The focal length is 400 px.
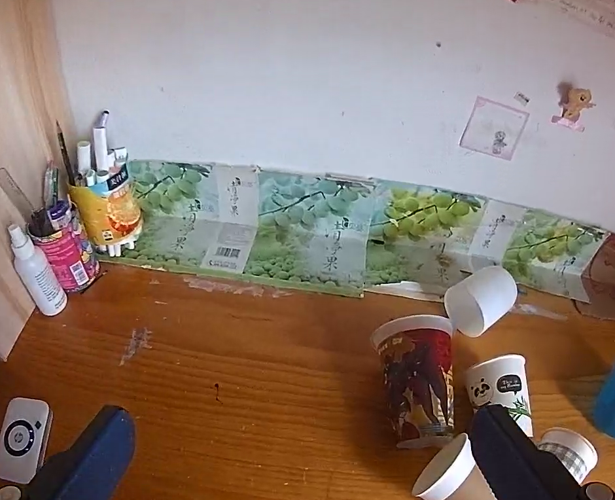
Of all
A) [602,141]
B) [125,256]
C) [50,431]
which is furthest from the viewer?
[125,256]

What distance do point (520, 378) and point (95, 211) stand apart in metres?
0.523

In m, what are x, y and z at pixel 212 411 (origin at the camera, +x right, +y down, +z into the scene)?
(-0.095, 0.160, 0.373)

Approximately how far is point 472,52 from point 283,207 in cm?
32.0

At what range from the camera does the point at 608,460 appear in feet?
1.090

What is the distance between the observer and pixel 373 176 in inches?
19.93

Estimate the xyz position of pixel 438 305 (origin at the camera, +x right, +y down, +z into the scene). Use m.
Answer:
(0.168, 0.070, 0.496)

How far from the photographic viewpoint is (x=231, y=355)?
425 millimetres

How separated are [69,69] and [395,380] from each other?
0.547 meters

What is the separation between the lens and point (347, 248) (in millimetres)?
560

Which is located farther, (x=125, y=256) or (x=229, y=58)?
(x=125, y=256)

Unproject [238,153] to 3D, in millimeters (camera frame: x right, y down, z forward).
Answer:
(-88, -126, 507)

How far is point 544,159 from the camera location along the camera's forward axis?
44.5 centimetres

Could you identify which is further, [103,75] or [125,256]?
[125,256]

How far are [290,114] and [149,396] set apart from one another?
1.167 feet

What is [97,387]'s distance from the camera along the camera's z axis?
37.8 centimetres

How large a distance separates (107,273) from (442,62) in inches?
19.47

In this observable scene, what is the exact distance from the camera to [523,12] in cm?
33.3

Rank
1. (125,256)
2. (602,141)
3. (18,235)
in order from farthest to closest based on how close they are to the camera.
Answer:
1. (125,256)
2. (602,141)
3. (18,235)

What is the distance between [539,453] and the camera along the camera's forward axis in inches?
2.96

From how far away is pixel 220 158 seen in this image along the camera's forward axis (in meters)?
0.514

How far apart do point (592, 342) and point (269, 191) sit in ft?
1.676

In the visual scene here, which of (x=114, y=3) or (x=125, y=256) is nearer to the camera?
(x=114, y=3)
